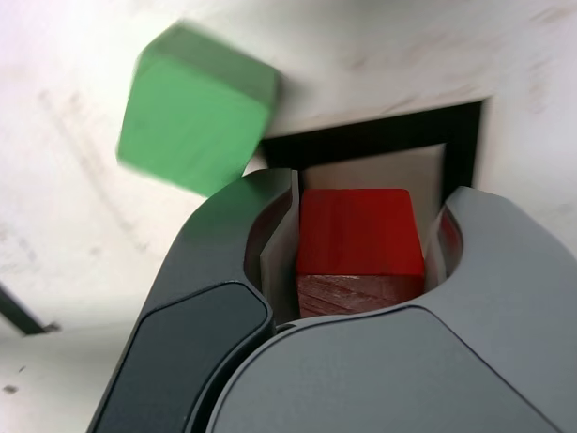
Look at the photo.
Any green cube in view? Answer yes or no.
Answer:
Yes.
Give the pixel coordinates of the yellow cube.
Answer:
Can't see any yellow cube.
